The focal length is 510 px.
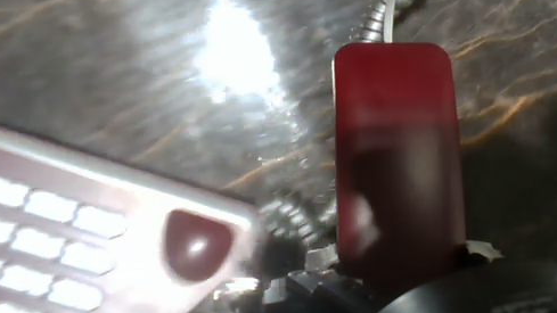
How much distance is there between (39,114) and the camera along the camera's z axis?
0.925 feet

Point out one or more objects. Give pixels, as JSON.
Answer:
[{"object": "handset", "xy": [395, 161]}]

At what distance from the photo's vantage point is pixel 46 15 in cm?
27.5

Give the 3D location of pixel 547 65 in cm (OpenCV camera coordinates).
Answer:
(14.6, -5.0, 27.3)

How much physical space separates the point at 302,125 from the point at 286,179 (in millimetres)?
31

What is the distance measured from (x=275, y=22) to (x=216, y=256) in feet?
0.410

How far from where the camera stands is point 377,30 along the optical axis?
271mm

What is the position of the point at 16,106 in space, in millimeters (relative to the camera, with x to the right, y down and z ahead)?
(-138, -27, 282)

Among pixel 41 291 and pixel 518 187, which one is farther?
pixel 518 187

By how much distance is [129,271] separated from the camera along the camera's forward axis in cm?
25.6

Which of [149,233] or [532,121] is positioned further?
[532,121]

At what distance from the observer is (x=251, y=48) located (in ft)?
0.903

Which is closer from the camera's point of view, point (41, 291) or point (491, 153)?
point (41, 291)

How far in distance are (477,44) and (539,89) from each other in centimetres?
4.2

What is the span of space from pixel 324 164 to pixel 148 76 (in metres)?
0.105

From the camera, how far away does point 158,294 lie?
256 millimetres

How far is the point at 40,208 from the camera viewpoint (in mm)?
255

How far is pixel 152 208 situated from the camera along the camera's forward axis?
25.7 cm
